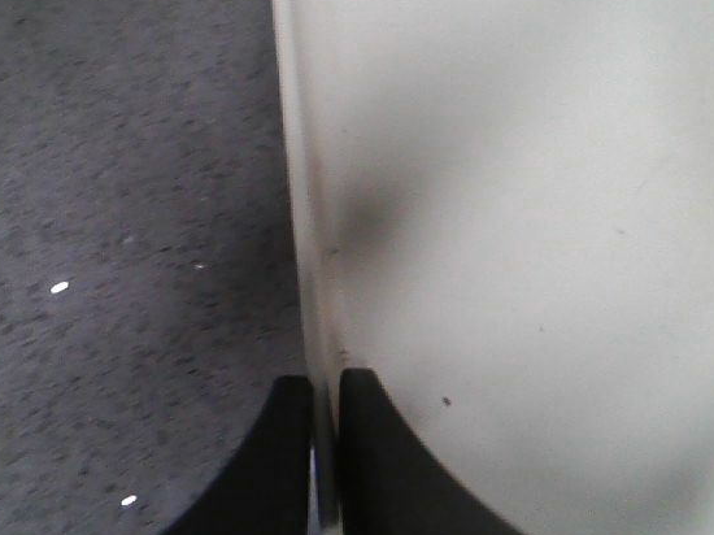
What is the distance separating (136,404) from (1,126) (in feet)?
0.38

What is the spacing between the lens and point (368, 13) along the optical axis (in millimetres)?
151

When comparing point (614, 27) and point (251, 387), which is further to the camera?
point (251, 387)

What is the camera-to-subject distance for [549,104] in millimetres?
157

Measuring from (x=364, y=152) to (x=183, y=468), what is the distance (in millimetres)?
136

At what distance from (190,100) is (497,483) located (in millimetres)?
178

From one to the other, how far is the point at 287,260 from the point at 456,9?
4.52 inches

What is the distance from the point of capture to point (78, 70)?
24.2cm

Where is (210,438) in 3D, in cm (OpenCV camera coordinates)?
(-5.2, 6.0, 22.6)

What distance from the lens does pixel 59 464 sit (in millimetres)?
218

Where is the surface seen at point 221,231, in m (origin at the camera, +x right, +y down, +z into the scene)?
(-0.051, -0.013, 0.239)

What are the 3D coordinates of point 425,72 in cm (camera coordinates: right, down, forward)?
(1.6, -4.7, 15.3)

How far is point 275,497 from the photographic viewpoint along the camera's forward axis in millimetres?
76

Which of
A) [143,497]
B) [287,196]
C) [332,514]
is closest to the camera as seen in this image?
[332,514]

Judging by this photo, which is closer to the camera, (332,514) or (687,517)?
(332,514)

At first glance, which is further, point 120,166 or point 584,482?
point 120,166

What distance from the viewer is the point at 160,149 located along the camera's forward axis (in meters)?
0.24

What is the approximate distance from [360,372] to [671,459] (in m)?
0.08

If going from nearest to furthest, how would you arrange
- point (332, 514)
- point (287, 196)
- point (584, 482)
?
point (332, 514), point (584, 482), point (287, 196)

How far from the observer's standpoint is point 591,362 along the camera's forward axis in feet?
0.50

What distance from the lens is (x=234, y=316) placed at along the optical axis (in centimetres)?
23.4

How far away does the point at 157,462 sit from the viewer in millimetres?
222

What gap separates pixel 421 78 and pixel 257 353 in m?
0.12
